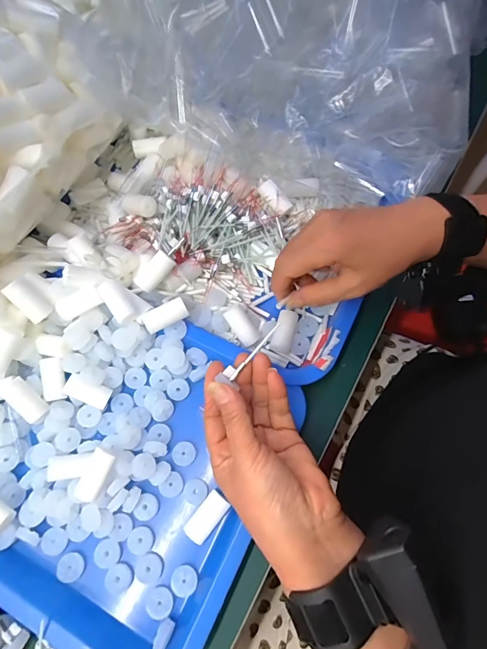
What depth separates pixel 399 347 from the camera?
0.554m

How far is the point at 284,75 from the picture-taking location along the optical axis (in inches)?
15.12

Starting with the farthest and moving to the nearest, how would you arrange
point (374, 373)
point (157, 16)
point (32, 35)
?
point (374, 373), point (157, 16), point (32, 35)

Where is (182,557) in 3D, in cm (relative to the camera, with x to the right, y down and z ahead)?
(-5.1, 19.6, 31.3)

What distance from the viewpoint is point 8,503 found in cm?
31.8

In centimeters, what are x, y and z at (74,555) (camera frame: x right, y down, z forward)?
(-14.2, 19.4, 31.2)

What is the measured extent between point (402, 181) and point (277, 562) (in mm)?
367

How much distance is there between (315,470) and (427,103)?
36.5 centimetres

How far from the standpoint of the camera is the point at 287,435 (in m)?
0.292

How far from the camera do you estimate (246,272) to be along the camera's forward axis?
39.7 cm

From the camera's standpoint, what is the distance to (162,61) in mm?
385

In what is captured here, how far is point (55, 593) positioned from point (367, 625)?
0.782 feet

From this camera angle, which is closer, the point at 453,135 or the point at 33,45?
the point at 33,45

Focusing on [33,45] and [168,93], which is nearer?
[33,45]

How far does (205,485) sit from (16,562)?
0.537 feet

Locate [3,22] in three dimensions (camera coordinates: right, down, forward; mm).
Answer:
(-204, -257, 316)

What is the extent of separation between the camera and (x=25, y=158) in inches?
13.00

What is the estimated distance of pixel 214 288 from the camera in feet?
1.282

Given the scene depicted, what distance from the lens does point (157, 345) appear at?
36.5 centimetres

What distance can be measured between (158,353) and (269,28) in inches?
13.71

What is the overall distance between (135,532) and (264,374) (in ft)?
0.579

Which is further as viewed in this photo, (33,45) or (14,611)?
(33,45)

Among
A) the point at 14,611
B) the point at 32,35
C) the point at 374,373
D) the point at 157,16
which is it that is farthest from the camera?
the point at 374,373
